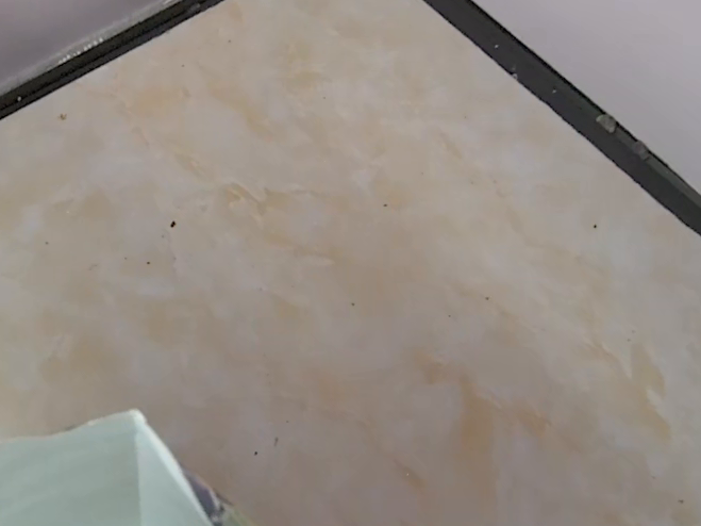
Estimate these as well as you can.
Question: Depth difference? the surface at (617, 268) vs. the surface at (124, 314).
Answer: Just about 3.8 in.

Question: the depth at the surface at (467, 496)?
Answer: Depth: 15.4 in.

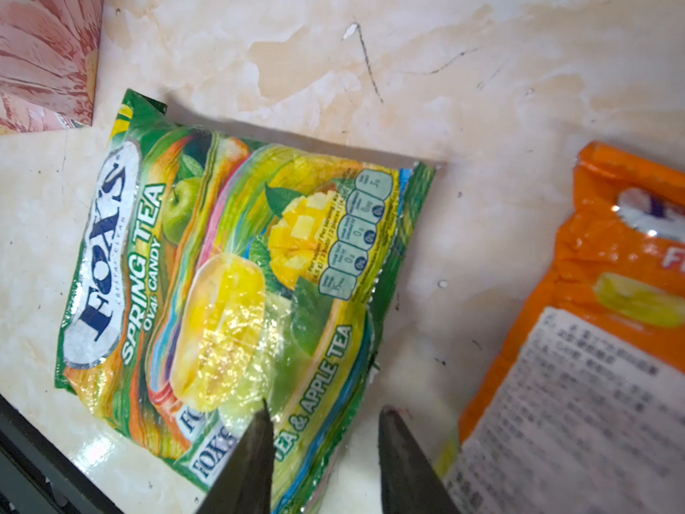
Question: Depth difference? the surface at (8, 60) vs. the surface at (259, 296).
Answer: Just about 1.2 in.

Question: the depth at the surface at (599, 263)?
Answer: Depth: 3.6 in.

